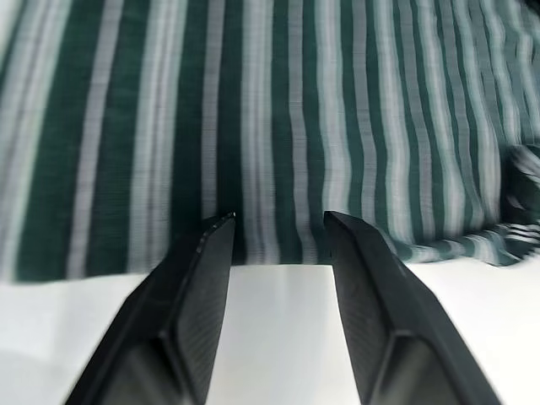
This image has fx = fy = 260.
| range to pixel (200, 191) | 9.5 cm. |
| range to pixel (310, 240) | 10.7 cm. |
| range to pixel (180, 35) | 9.7 cm. |
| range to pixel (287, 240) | 10.4 cm. |
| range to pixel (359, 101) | 12.3 cm. |
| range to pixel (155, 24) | 9.5 cm. |
